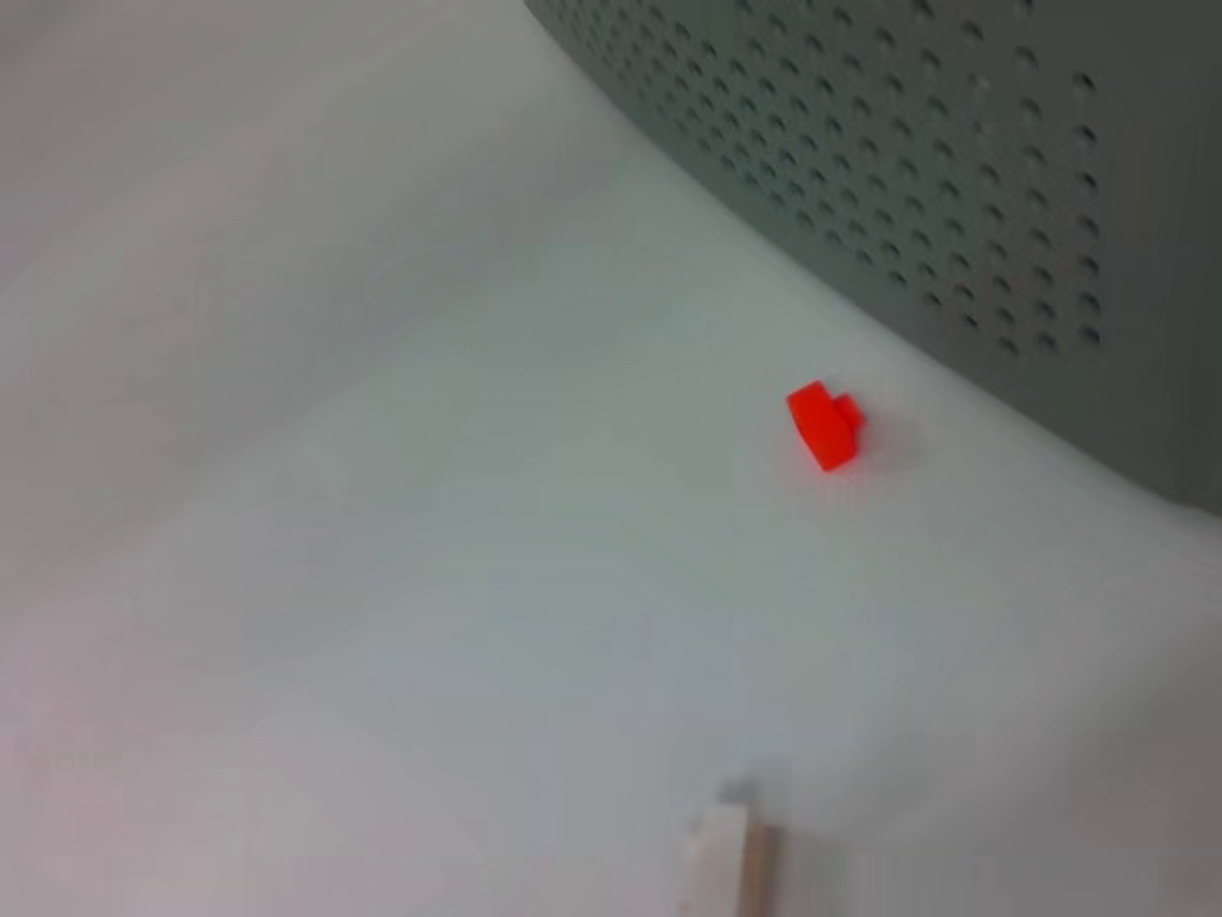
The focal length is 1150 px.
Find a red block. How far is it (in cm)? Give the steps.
Location: (827, 426)
Edges: (810, 383), (850, 463)
Size in the image = sqrt((850 - 810)^2 + (463 - 383)^2) = 89 px
Physical size ≈ 2.2 cm
Distance = focal length * physical size / size in the image = 1150 * 2.2 / 89 = 28.4 cm
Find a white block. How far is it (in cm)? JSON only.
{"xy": [730, 858], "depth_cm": 24.0}
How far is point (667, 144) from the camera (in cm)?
33.7
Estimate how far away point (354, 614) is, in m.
0.319
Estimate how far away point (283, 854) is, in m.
0.291
